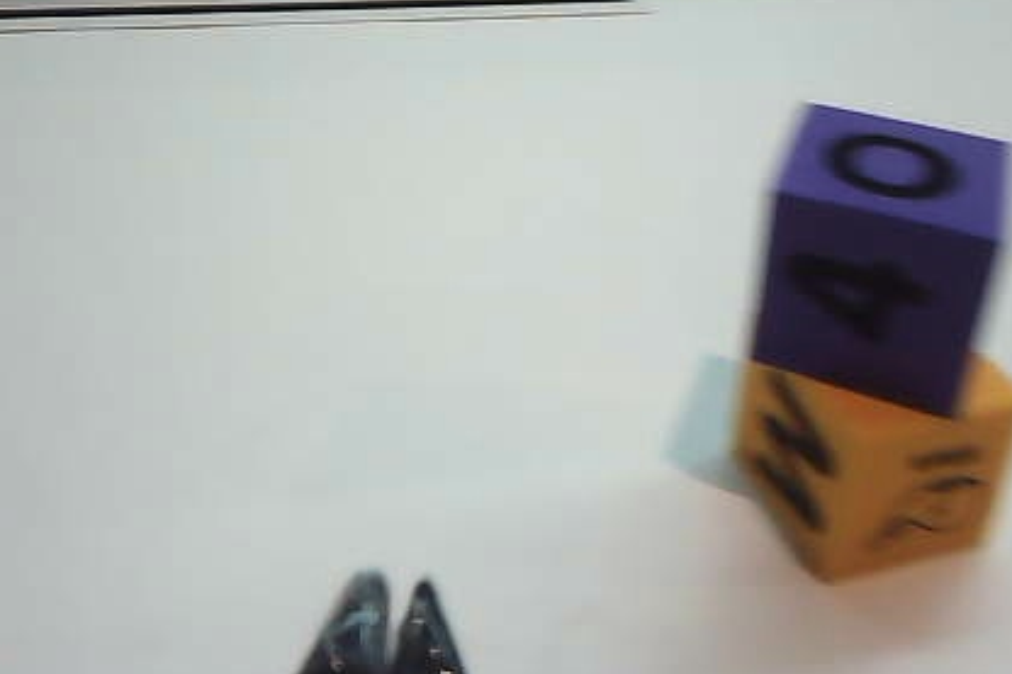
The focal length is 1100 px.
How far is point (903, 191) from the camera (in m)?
0.256
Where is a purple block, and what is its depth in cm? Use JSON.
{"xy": [886, 232], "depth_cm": 24.9}
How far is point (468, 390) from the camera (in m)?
0.342
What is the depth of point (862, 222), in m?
0.250
